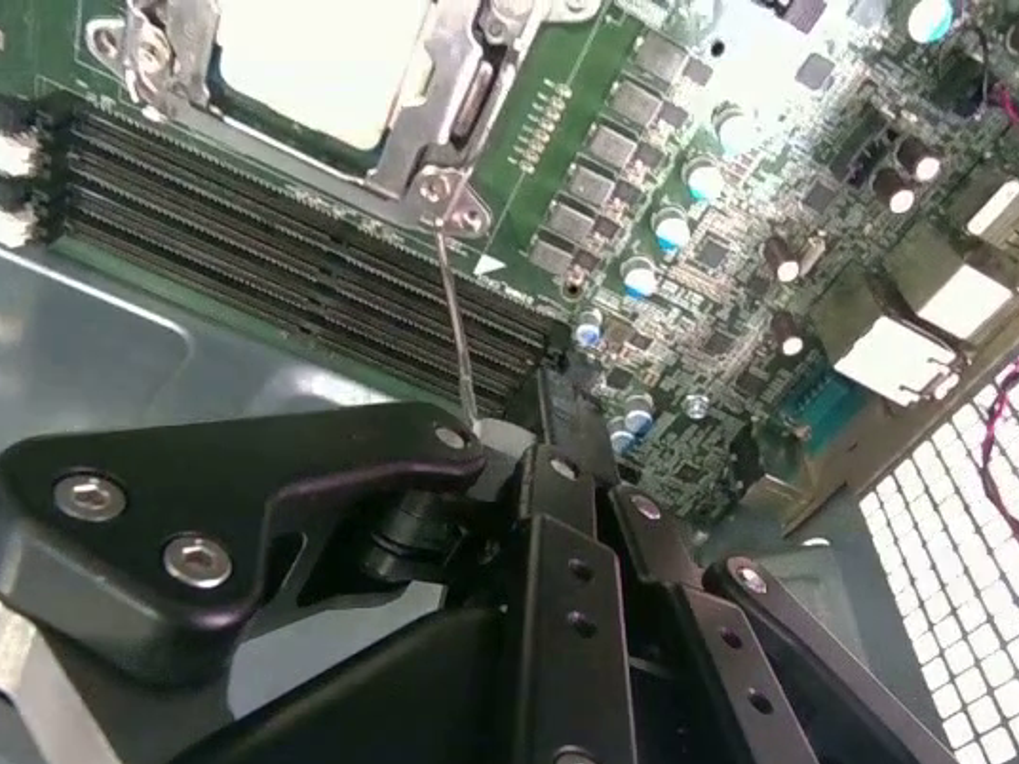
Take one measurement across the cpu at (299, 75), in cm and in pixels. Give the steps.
True size ~ 4.2 cm
Edge pixels: (221, 75), (402, 75)
Apparent size = 402 - 221 = 181 px
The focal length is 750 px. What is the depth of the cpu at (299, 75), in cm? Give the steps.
Distance from the camera = focal length * true size / apparent size = 750 * 4.2 / 181 = 17.4 cm
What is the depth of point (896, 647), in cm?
16.6
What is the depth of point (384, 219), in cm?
19.8
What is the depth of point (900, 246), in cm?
18.8
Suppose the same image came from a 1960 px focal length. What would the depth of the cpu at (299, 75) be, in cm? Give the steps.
Distance from the camera = focal length * true size / apparent size = 1960 * 4.2 / 181 = 45.5 cm
